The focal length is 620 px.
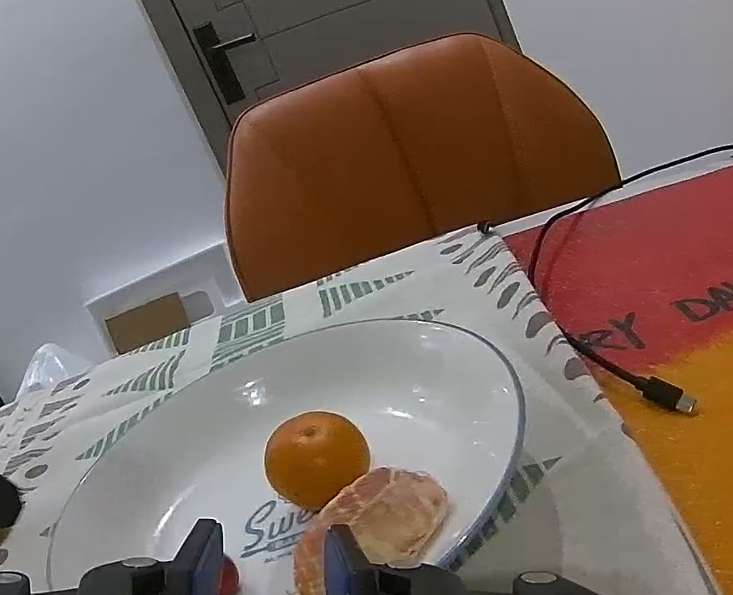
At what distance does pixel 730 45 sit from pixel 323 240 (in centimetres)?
67.7

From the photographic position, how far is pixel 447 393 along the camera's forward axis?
0.26 m

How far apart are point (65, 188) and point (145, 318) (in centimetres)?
45.0

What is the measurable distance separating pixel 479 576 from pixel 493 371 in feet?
0.27

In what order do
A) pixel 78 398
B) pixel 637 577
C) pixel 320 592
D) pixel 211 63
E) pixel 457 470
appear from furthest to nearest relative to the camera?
pixel 211 63 > pixel 78 398 > pixel 457 470 > pixel 320 592 > pixel 637 577

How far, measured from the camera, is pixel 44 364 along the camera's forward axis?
159.8 cm

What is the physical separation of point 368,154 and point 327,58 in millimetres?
950

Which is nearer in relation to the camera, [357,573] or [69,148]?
[357,573]

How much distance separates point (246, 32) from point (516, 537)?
62.59 inches

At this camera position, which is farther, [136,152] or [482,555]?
[136,152]

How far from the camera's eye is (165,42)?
151.7cm

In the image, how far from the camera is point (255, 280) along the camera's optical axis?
68.1 cm

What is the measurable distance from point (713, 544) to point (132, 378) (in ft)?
1.39

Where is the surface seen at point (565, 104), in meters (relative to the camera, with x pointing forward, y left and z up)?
(0.706, -0.244, 0.237)

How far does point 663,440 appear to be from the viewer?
0.23m

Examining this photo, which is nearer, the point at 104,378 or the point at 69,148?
the point at 104,378

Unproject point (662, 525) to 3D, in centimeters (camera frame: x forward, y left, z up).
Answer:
(17.5, -9.8, -6.8)

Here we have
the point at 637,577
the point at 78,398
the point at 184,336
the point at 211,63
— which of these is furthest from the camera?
the point at 211,63

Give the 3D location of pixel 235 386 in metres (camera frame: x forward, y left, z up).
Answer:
(0.322, 0.069, -0.047)

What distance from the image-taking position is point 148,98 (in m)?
1.56

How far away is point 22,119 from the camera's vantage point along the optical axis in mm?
1531

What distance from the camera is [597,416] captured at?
23.2cm

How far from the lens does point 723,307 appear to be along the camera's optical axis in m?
0.30
